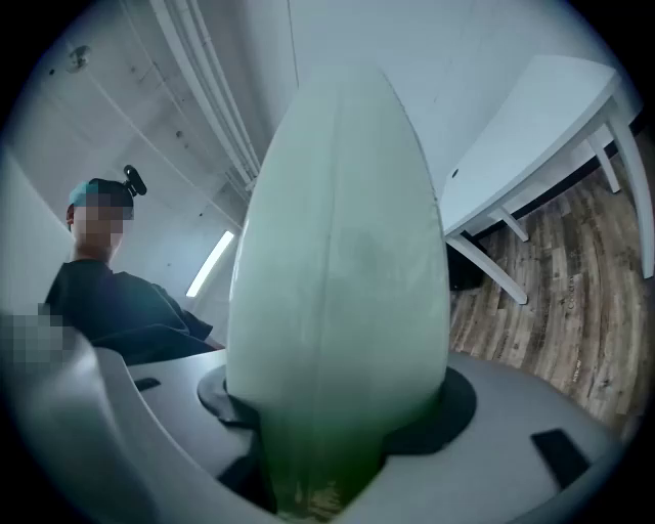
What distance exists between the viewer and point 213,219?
95.97 inches

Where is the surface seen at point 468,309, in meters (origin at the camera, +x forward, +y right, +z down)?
(0.943, 1.100, 0.390)

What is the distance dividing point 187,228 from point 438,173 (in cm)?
346.6

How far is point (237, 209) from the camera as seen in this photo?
9.249 feet

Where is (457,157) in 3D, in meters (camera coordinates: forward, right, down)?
(0.766, 0.899, -0.719)

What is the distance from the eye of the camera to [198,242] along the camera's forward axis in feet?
7.799

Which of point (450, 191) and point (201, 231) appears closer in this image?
point (450, 191)

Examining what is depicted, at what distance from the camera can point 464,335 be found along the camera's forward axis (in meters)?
0.847

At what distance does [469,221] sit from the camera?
43.7cm

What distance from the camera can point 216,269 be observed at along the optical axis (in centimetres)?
301.0

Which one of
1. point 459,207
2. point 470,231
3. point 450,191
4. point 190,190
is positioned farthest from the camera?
point 190,190

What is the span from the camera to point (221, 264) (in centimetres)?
309.2

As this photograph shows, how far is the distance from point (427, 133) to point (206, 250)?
12.053 ft

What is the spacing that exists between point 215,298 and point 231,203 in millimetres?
2237

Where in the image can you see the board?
[338, 306]

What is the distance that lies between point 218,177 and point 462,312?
12.014 feet

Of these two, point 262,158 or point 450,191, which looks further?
point 262,158

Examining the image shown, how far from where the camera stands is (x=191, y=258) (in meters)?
2.401
